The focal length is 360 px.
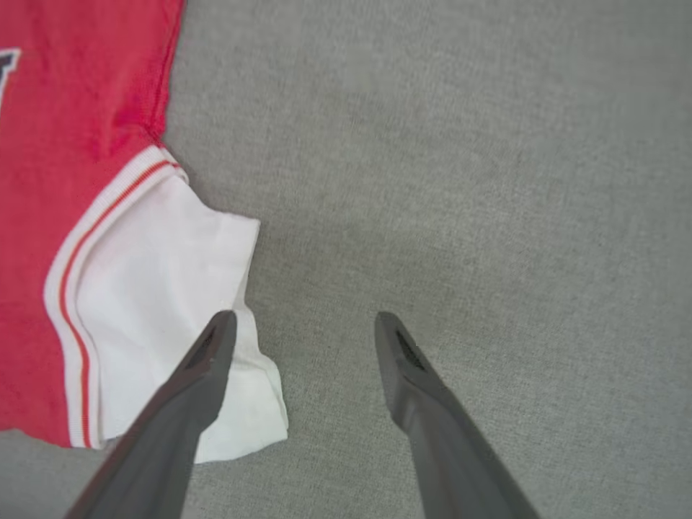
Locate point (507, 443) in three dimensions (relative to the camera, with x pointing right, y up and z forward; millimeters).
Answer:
(81, -93, 189)

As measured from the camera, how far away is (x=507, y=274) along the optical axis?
189mm

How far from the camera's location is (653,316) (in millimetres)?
204

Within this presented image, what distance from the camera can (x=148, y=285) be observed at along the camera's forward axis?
0.15m

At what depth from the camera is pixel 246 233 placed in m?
0.16

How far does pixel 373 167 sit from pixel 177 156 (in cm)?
9.6

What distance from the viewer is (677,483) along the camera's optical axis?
207mm

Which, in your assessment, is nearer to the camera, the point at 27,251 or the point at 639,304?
the point at 27,251

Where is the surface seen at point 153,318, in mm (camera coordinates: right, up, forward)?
(-89, -27, 155)

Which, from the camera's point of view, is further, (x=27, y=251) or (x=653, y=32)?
(x=653, y=32)

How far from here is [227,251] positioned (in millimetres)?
159

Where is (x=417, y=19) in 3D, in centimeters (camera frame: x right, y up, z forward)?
(3.7, 12.5, 18.8)

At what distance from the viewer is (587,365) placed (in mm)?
196

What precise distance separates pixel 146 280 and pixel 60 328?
0.163 ft

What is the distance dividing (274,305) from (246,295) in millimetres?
15

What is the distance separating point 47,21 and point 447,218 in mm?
221

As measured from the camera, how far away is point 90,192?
0.488ft

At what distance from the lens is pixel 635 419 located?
20.1 cm

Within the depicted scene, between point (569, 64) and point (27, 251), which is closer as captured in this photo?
point (27, 251)

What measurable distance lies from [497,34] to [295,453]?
0.24 metres
